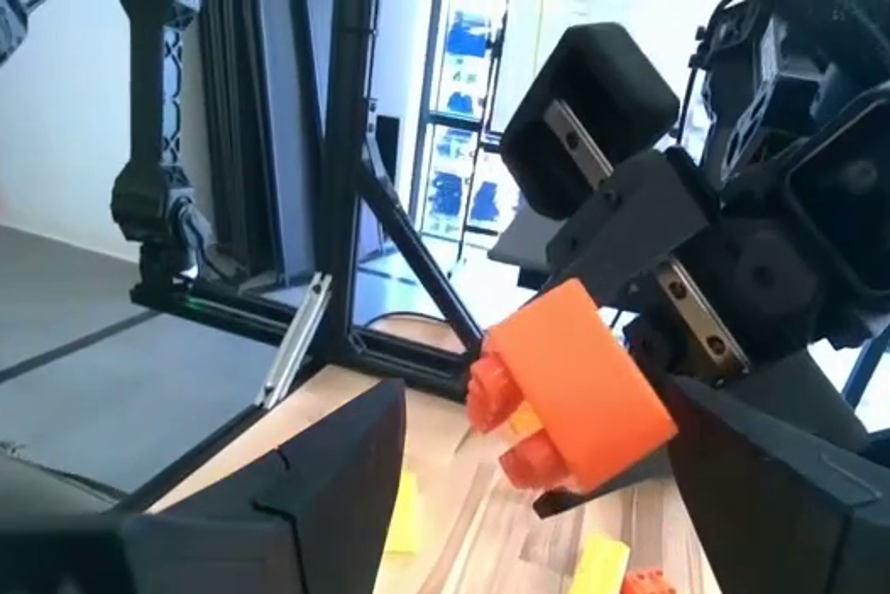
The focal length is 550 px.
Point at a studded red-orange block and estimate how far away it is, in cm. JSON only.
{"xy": [554, 364], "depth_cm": 9.9}
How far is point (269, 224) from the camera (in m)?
2.730
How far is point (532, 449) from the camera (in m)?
0.098
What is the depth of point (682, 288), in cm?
16.8
